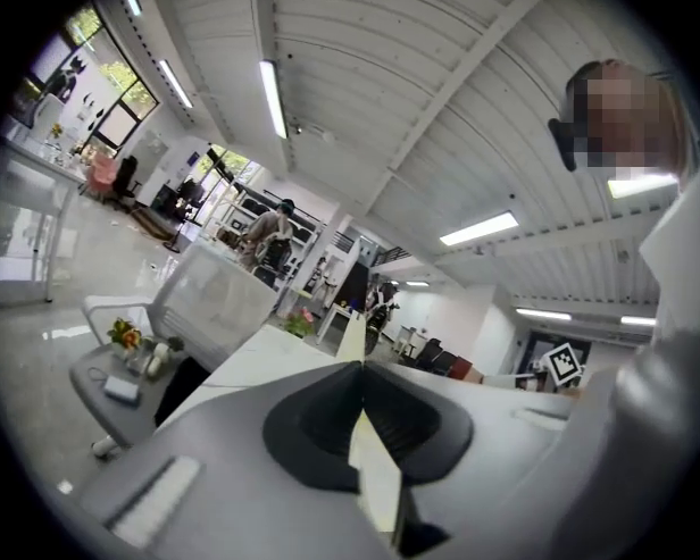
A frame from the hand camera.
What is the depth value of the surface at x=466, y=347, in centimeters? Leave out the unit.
323.6

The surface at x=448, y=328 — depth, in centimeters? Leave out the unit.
394.1

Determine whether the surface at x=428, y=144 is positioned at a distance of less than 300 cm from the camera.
yes

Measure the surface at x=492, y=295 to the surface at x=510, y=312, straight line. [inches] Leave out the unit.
34.6

